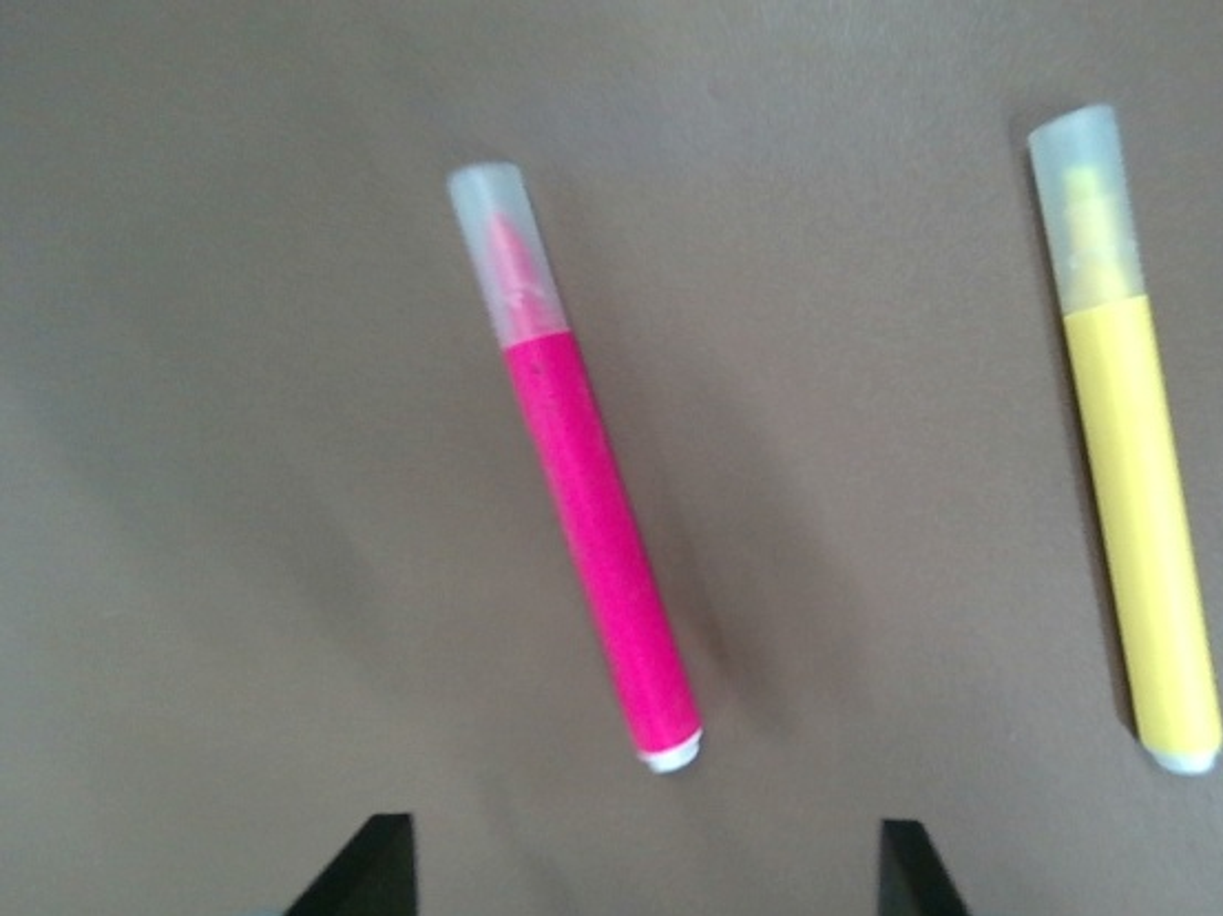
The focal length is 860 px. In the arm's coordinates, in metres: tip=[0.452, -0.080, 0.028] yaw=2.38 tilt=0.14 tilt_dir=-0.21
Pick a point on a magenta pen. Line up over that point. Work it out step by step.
Magenta pen: pixel (538, 344)
Where the gripper would land: (685, 756)
Gap right in the picture: about -0.028 m
Gap up in the picture: about 0.095 m
Picture right, in the arm's axes = (cos(yaw), sin(yaw)) = (cos(2.38), sin(2.38)) = (-0.724, 0.690)
Picture up, in the arm's axes = (-sin(yaw), cos(yaw)) = (-0.690, -0.724)
Move = gap right * picture right + gap up * picture up = -0.028 * (-0.724, 0.690) + 0.095 * (-0.690, -0.724) = (-0.045, -0.088) m
Goal = tip + move = (0.452, -0.080) + (-0.045, -0.088) = (0.407, -0.168) m
Length of the move = sqrt((-0.045)^2 + (-0.088)^2) = 0.099 m
Lined up to begin with (within 0.02 m)? 0.099 >= 0.02, so no
